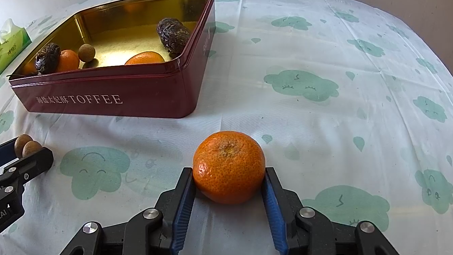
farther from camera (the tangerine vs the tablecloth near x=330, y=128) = the tablecloth
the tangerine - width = 1.5 in
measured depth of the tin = 5.8 in
